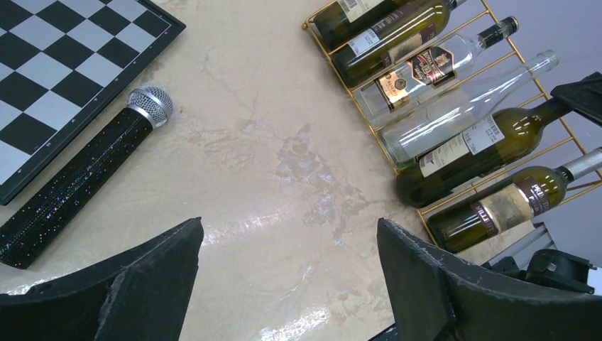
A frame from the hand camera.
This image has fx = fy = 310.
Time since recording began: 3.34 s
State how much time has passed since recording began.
3.34 s
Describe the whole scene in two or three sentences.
A black-and-white checkered board lies at the upper left, with a sparkly black microphone beside it. At the right, a gold-coloured wire rack holds several glass bottles, some dark green and some clear. Two dark gripper jaws come in from the bottom, over a smooth, pale surface with a few worn-looking patches.
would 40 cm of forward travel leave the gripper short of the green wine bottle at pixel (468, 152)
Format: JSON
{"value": false}
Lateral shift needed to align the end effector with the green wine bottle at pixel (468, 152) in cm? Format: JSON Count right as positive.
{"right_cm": 26.7}
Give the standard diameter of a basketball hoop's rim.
18 inches (about 46 cm)
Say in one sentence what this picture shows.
A gripper's dark jaws reach over a pale, glossy surface holding a microphone, a checkered board and a wire rack of glass bottles.
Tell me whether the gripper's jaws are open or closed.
Open
